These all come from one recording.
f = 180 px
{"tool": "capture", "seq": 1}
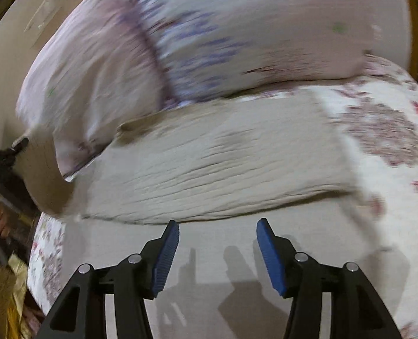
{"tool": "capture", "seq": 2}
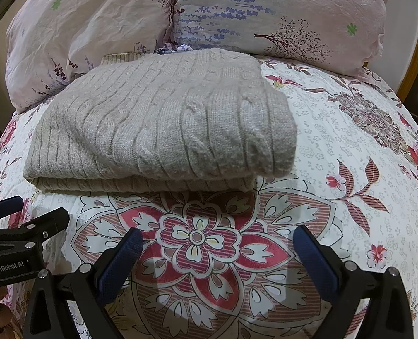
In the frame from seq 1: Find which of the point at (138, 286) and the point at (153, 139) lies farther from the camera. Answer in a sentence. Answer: Comparing the point at (138, 286) with the point at (153, 139), the object at greater depth is the point at (153, 139).
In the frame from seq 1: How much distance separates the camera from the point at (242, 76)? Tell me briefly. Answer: The point at (242, 76) is at a depth of 25.2 centimeters.
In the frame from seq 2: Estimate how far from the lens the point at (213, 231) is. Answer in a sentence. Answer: The camera sees the point at (213, 231) at a depth of 11.0 centimeters.
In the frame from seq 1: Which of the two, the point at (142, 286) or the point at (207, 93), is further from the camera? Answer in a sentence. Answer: When the point at (142, 286) and the point at (207, 93) are compared by camera distance, the farther is the point at (207, 93).
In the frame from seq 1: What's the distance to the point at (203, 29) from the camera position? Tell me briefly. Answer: The depth of the point at (203, 29) is 20.5 centimeters.
